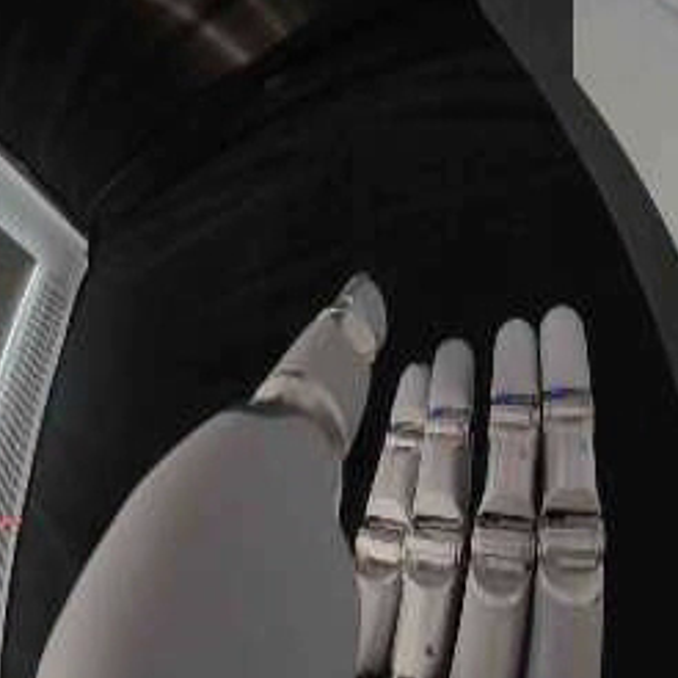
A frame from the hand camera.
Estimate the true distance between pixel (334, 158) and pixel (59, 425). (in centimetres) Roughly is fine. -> Approx. 108cm.
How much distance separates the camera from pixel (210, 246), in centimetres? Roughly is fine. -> Approx. 101cm.
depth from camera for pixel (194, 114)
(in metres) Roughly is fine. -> Approx. 1.17m.
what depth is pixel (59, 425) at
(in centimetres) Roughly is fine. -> Approx. 102cm.
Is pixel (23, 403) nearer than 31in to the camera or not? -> No.
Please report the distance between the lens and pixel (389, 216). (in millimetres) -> Approx. 800mm.
